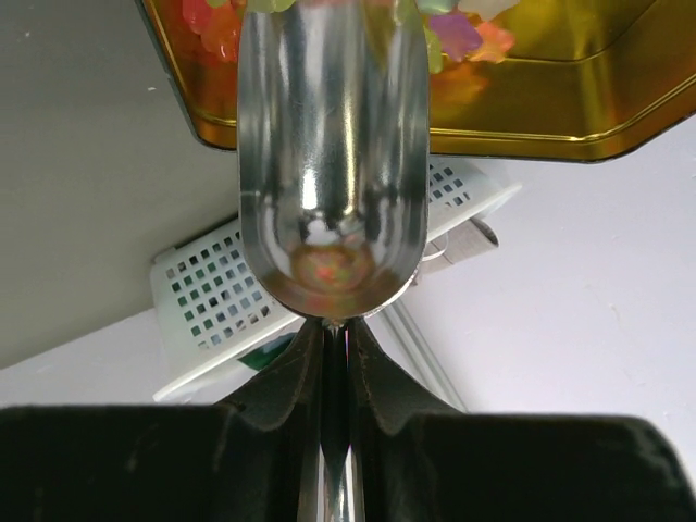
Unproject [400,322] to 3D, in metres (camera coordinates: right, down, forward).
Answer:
(0.084, 0.091, 0.676)

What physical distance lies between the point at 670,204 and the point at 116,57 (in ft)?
1.442

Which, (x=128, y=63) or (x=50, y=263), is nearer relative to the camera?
(x=128, y=63)

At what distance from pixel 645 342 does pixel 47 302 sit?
0.553 meters

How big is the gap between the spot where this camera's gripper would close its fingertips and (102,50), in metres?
0.130

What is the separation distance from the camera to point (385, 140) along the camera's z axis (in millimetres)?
110

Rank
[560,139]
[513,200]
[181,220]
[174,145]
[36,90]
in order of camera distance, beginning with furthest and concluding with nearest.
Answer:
[513,200]
[181,220]
[174,145]
[560,139]
[36,90]

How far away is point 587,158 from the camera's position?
177mm

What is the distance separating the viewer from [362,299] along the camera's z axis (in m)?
0.117

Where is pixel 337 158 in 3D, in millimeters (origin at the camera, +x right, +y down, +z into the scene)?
(-3, -27, 109)

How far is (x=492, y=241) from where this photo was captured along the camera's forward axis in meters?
0.442

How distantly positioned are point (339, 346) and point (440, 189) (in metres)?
0.268

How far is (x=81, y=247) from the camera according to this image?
10.74 inches

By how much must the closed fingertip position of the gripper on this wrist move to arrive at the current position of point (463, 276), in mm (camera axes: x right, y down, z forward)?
(161, -4, 430)

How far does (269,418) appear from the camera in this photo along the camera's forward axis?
2.48 inches

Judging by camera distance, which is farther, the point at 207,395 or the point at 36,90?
the point at 207,395

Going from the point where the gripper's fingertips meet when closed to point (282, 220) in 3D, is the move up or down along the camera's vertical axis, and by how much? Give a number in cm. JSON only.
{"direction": "up", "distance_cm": 3.2}

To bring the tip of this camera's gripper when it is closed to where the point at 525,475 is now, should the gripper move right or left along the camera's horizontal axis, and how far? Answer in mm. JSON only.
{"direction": "right", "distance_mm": 17}

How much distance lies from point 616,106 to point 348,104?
129 mm

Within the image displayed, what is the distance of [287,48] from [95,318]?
39.7 centimetres

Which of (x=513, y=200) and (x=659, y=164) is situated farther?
(x=513, y=200)

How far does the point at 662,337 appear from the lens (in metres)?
0.424

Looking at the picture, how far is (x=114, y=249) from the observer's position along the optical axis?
0.301m

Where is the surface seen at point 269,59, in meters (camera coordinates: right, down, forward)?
(-0.019, -0.050, 0.104)

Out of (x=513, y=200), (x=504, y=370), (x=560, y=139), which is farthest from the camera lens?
(x=504, y=370)

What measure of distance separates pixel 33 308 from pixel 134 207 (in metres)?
0.134

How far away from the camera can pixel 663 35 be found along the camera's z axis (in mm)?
150
